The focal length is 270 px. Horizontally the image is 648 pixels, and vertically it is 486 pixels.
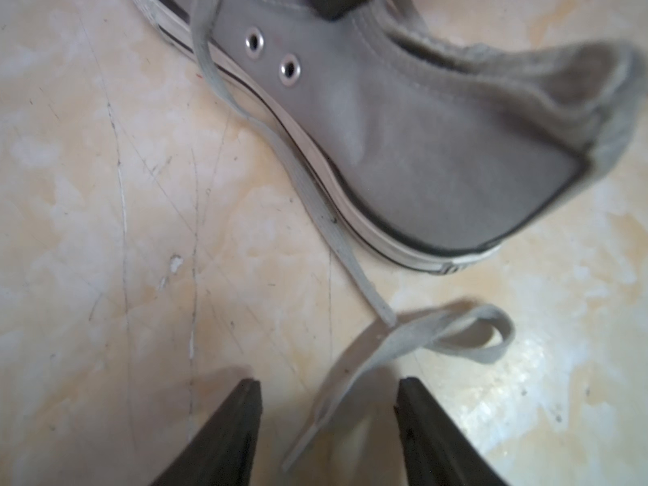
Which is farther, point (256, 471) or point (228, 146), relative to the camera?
point (228, 146)

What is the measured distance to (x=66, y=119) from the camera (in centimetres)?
13.6

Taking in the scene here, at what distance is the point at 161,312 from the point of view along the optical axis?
0.111 meters

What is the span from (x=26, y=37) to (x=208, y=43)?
130mm

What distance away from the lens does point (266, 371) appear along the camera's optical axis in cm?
10.4

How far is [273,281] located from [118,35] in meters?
0.155

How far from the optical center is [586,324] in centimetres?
10.4

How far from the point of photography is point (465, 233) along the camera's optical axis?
0.241ft

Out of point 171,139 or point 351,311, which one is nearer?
point 351,311

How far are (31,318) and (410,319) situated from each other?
15.3 centimetres

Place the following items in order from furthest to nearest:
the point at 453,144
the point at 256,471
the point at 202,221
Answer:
the point at 202,221, the point at 256,471, the point at 453,144

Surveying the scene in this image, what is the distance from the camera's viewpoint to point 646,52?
0.435ft

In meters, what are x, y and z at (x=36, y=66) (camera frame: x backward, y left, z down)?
(-0.145, 0.153, -0.088)

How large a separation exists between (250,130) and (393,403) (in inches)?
4.92

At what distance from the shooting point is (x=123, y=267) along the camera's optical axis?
0.116 m

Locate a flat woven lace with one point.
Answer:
(371,357)

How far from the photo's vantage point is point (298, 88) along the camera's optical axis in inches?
3.54

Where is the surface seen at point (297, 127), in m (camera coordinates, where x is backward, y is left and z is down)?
(-0.107, 0.010, -0.042)
